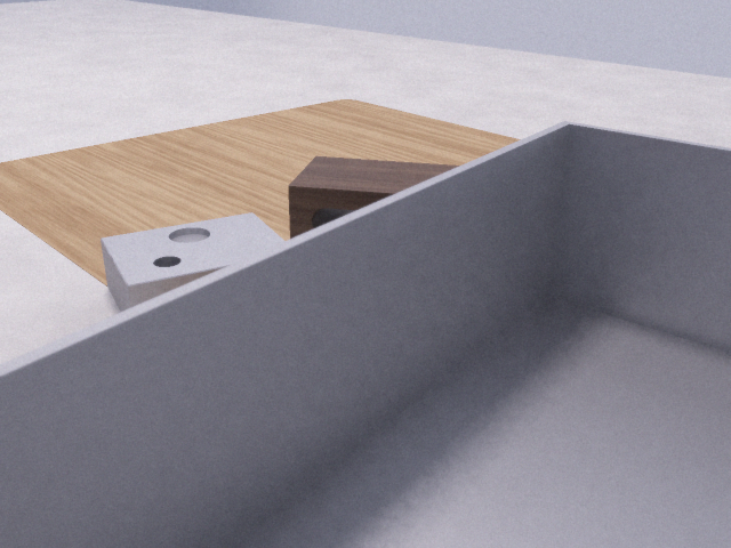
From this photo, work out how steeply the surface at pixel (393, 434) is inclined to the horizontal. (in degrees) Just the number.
0
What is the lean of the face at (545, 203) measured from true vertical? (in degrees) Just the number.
0
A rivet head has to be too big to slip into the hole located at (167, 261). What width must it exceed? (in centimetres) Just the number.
1.3
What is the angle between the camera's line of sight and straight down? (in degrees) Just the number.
65
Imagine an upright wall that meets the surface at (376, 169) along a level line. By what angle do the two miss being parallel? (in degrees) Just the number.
90
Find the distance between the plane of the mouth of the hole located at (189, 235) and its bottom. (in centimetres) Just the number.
0.4
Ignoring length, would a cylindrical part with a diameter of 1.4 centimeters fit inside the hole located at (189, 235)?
Yes
